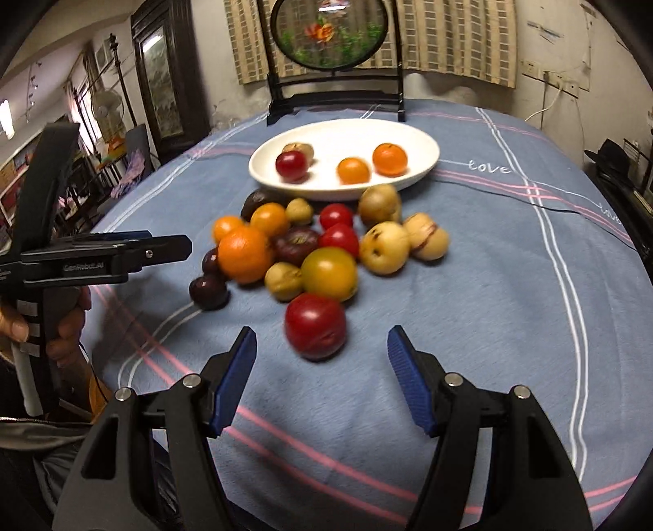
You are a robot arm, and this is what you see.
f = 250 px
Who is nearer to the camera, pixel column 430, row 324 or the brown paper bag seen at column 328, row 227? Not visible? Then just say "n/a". n/a
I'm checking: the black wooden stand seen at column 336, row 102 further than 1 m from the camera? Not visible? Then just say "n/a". No.
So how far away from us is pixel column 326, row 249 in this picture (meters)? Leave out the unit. 0.173
